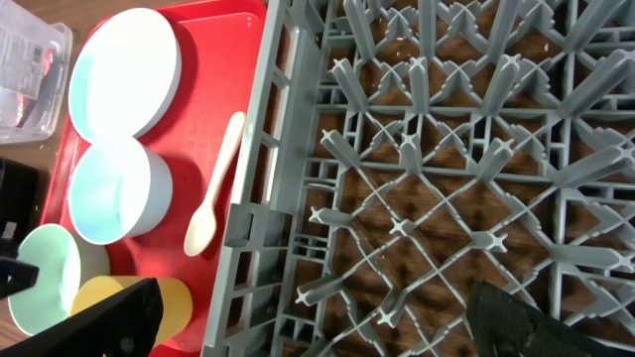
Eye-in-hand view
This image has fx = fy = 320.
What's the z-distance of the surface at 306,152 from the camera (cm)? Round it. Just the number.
30
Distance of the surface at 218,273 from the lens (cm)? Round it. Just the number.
22
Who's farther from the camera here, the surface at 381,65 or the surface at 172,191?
surface at 172,191
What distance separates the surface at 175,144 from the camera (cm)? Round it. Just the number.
38
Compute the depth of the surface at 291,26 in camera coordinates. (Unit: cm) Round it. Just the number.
27
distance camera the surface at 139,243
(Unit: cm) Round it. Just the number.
37
